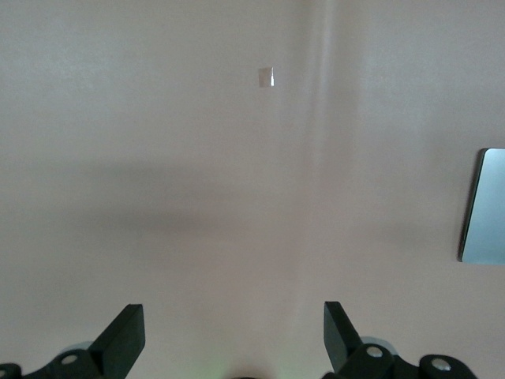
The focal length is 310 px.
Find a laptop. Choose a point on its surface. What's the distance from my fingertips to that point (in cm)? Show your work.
Where the fingertips would meet: pixel (235, 308), depth: about 16.4 cm
Laptop: pixel (485, 207), depth: about 53.3 cm
Forward = object depth - fingertip depth = 53.3 - 16.4 = 36.9 cm
Right of the fingertips: about 41.6 cm
Down from the fingertips: about -3.7 cm
Distance = sqrt(forward^2 + right^2 + down^2) = sqrt(36.9^2 + 41.6^2 + (-3.7)^2) = 55.7 cm
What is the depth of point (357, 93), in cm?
49.5
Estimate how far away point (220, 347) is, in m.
0.62
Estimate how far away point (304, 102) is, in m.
0.50
